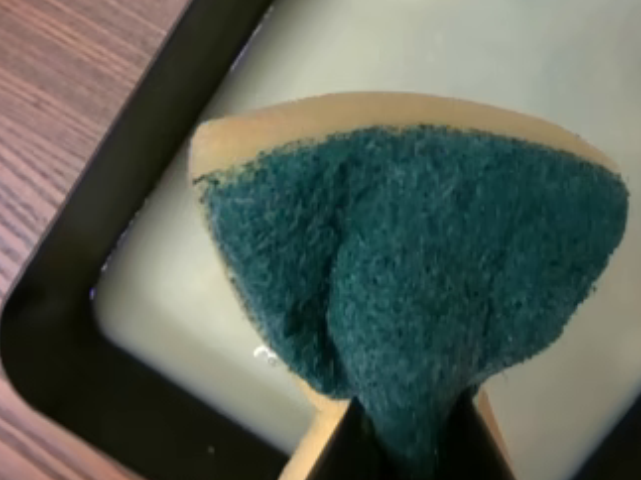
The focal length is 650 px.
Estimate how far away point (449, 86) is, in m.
0.202
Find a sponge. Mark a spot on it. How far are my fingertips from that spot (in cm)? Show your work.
Where the fingertips would meet: at (409, 426), depth ≈ 9.5 cm
Sponge: at (417, 229), depth ≈ 7.6 cm
Ahead = object depth - fingertip depth = 7.6 - 9.5 = -1.9 cm
Right of the fingertips ≈ 0.1 cm
Down from the fingertips ≈ -3.0 cm
Straight-line distance = √(ahead² + right² + down²) = √((-1.9)² + 0.1² + (-3.0)²) = 3.6 cm
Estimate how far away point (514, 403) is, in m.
0.215
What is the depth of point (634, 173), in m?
0.204
